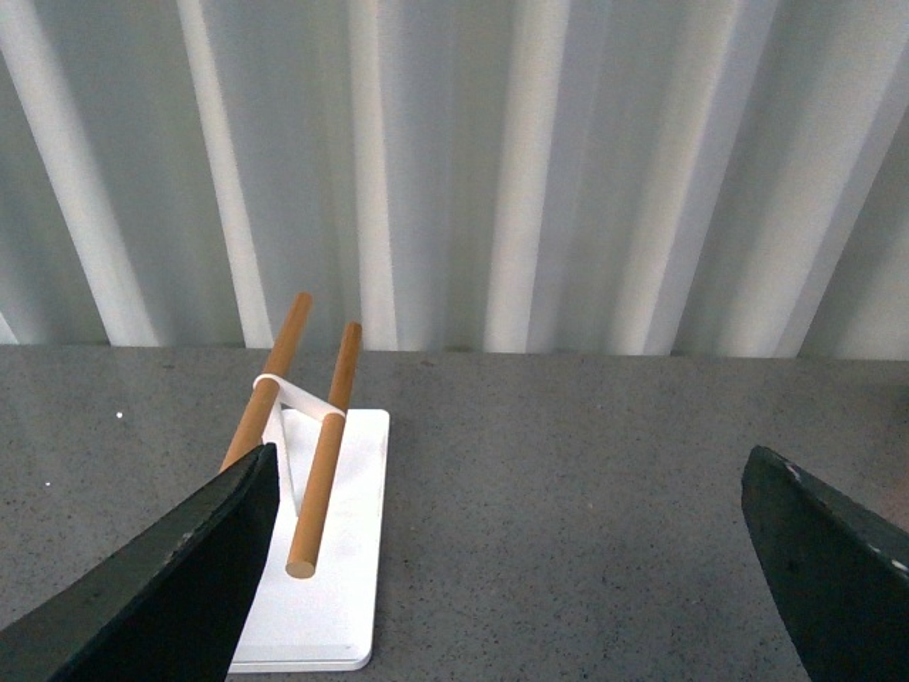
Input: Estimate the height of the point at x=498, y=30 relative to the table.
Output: Approx. 0.335 meters.
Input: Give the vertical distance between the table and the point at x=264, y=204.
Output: Approx. 0.173 meters.
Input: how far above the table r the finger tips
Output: Approx. 0.281 meters.
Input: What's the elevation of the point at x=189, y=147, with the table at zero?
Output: Approx. 0.219 meters.
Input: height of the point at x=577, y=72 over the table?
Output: Approx. 0.305 meters.
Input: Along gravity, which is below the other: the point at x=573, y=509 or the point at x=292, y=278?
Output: The point at x=573, y=509.
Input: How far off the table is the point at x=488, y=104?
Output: Approx. 0.271 meters.
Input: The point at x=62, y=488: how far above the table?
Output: Approx. 0.000 meters.
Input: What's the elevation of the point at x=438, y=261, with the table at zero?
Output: Approx. 0.107 meters.
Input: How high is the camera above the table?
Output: Approx. 0.352 meters.
